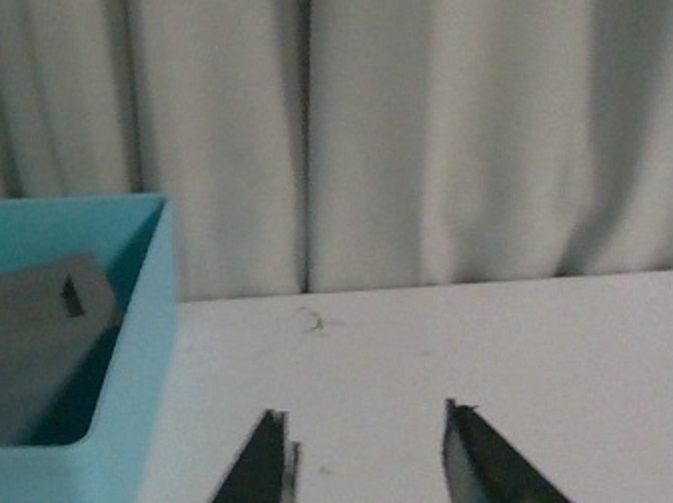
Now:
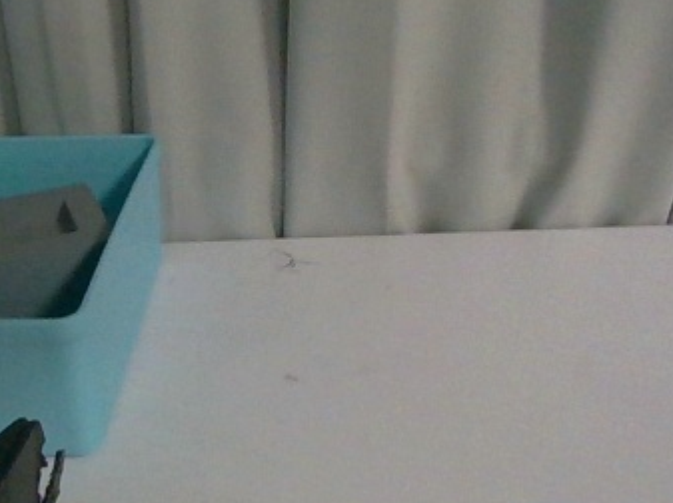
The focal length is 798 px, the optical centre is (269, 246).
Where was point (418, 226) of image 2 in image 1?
[454, 276]
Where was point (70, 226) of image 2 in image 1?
[77, 308]
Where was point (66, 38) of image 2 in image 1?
[65, 94]
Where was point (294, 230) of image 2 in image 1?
[320, 284]
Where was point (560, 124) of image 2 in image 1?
[610, 164]
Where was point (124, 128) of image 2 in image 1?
[132, 180]
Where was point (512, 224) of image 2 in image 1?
[557, 271]
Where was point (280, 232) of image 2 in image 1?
[305, 287]
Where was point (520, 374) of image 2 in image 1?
[581, 458]
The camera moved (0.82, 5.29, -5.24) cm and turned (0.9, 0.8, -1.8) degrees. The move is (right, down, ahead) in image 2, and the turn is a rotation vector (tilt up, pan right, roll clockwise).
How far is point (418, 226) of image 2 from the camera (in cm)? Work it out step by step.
Match in image 1: (454, 276)
Lens distortion: small
Corrected for the turn = (454, 276) rotated by (-0.9, -0.8, 1.8) degrees = (441, 294)
Parallax in y = 294 - 226 = 68 px
Pixels from centre = 294 - 246 = 48 px
Depth = (focal length * move down - pixels from centre * move ahead) / parallax = (798 * 5.29 - 48 * (-5.24)) / 68 = (4221.42 - (-251.52)) / 68 = 4472.94 / 68 = 65.8 cm
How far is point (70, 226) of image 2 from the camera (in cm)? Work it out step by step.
Match in image 1: (77, 308)
Lens distortion: small
Corrected for the turn = (77, 308) rotated by (-0.9, -0.8, 1.8) degrees = (63, 315)
Parallax in y = 315 - 226 = 89 px
Pixels from centre = 315 - 246 = 69 px
Depth = (focal length * move down - pixels from centre * move ahead) / parallax = (798 * 5.29 - 69 * (-5.24)) / 89 = (4221.42 - (-361.56)) / 89 = 4582.98 / 89 = 51.5 cm
